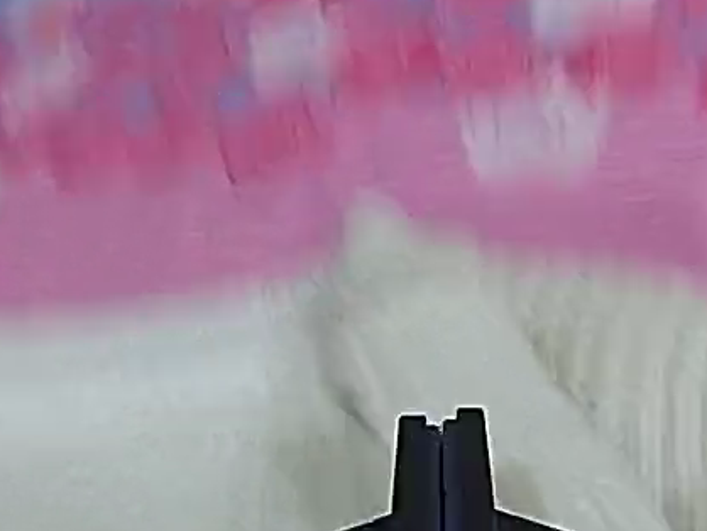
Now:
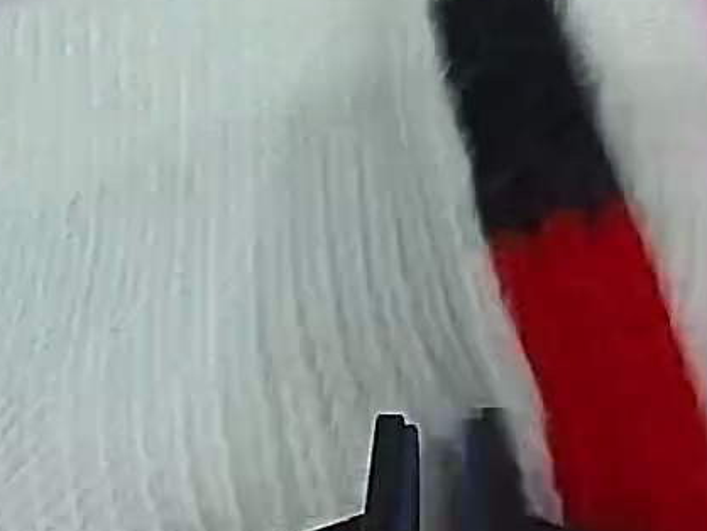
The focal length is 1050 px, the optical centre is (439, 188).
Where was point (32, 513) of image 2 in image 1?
out of view
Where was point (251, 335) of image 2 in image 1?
out of view
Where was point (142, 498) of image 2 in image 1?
out of view
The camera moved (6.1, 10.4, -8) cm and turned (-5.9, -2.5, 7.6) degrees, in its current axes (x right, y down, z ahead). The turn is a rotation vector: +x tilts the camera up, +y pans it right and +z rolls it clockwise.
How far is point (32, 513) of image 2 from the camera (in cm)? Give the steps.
Match in image 1: out of view, so can't triangulate
Estimated depth ≈ 16.4 cm
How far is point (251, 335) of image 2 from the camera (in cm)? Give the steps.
Match in image 1: out of view, so can't triangulate
Estimated depth ≈ 16.0 cm
